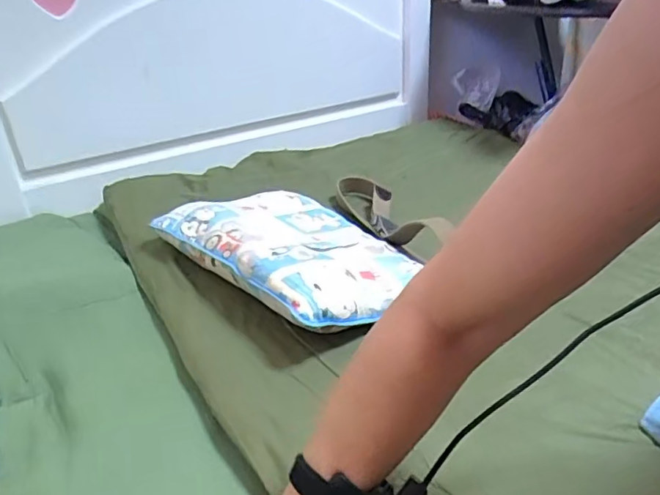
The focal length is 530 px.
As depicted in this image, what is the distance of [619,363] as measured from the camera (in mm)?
664

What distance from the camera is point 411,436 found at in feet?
1.290

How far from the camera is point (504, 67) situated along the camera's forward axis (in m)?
1.463

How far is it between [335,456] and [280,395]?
208 millimetres

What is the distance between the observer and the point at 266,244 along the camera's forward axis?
2.346 ft

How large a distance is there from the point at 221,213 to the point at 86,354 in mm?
282

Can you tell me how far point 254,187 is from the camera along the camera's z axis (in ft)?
3.752

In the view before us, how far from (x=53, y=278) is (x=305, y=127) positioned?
0.830 meters

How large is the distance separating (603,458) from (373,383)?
28.1cm

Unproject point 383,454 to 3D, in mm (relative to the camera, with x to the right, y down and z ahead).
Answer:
(38, 150, 383)

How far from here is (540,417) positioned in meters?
0.537

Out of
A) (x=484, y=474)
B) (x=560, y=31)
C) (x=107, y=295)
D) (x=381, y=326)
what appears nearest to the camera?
(x=381, y=326)

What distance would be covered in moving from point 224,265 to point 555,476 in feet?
1.518

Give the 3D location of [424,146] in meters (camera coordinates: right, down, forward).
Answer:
(0.228, -0.244, 1.280)

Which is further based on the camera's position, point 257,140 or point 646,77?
point 257,140

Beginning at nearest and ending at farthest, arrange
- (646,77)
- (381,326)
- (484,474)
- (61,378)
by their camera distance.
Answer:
(646,77), (381,326), (484,474), (61,378)

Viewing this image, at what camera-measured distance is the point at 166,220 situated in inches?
33.85

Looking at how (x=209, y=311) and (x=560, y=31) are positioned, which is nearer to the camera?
(x=209, y=311)

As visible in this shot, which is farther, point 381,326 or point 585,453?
point 585,453

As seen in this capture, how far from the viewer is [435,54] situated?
152.6 cm

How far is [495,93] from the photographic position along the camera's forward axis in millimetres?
1477

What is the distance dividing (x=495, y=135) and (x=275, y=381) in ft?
3.060

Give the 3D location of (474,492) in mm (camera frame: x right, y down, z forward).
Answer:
(125, 213, 460)
